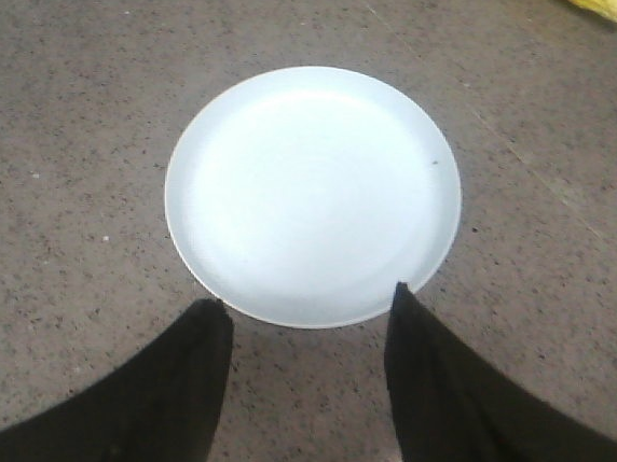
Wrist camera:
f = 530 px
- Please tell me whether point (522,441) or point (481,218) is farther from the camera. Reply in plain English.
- Point (481,218) sits farther back.
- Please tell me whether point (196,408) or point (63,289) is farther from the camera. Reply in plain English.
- Point (63,289) sits farther back.
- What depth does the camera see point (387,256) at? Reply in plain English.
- About 328 millimeters.
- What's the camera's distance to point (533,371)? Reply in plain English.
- I'd estimate 308 millimeters.
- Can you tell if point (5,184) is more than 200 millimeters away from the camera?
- yes
